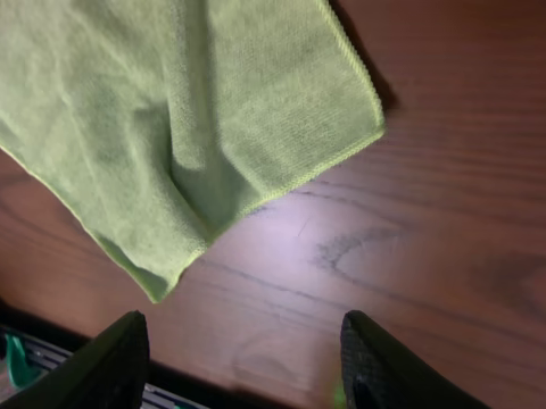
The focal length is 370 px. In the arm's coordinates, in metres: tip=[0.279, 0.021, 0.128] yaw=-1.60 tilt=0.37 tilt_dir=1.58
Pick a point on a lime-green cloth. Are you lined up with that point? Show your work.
Lime-green cloth: at (173, 107)
Going straight down, the gripper lands at: (328, 167)
Error right in the picture: about -0.088 m
Error up in the picture: about 0.031 m
Picture right, in the arm's axes = (cos(yaw), sin(yaw)) = (cos(-1.60), sin(-1.60)) = (-0.029, -1.000)
Picture up, in the arm's axes = (-sin(yaw), cos(yaw)) = (1.000, -0.029)
Move = error right * picture right + error up * picture up = -0.088 * (-0.029, -1.000) + 0.031 * (1.000, -0.029) = (0.034, 0.087) m
New position = tip + move = (0.279, 0.021) + (0.034, 0.087) = (0.313, 0.108) m
Length of the move = sqrt(0.034^2 + 0.087^2) = 0.093 m
Lined up (within 0.02 m)? 0.093 >= 0.02, so no
